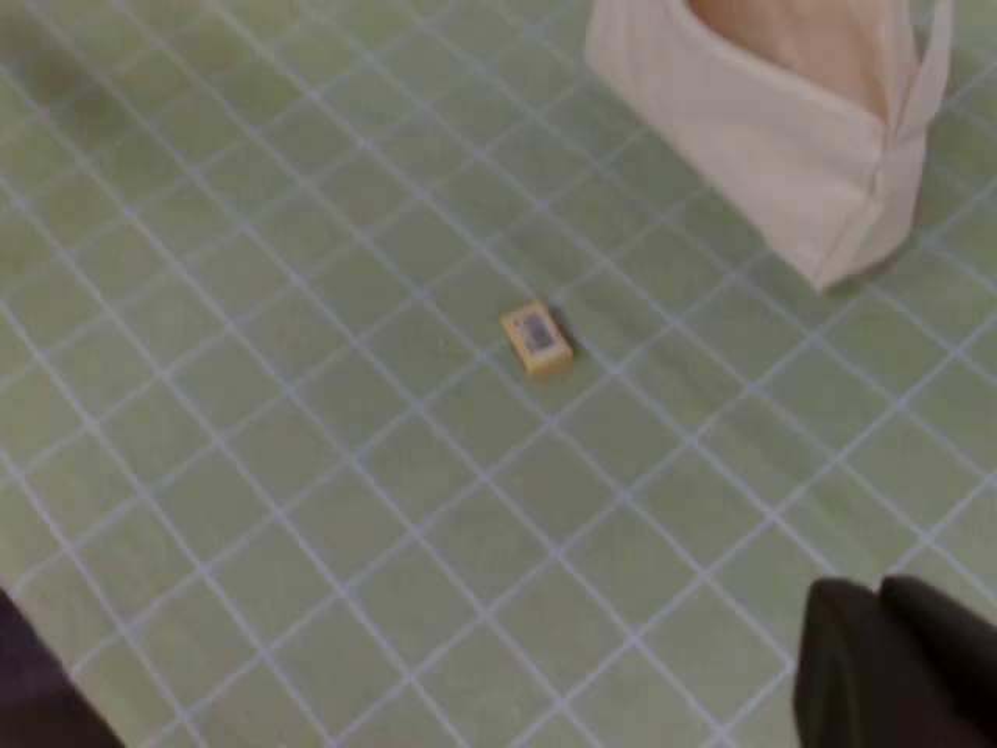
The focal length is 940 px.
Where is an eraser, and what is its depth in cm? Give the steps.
Pixel: (541, 346)
Edges: (521, 308), (555, 373)
Size in pixels = √((555 - 521)² + (373 - 308)²) = 73 px
Physical size ≈ 3.6 cm
Depth = focal length · physical size / size in pixels = 940 · 3.6 / 73 = 46.4 cm
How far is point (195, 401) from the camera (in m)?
0.453
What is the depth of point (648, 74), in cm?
45.1
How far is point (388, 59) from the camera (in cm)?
54.0
